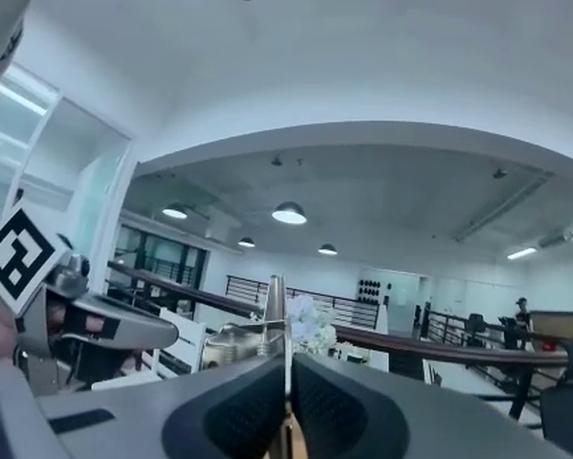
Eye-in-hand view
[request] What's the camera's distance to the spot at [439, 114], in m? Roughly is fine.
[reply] 0.91
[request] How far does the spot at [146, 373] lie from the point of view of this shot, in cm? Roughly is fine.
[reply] 86
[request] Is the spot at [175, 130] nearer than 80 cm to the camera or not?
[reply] nope
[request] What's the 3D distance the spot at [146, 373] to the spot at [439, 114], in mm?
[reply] 2287
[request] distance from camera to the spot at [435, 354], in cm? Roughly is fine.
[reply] 64
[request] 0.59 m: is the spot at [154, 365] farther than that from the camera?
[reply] yep
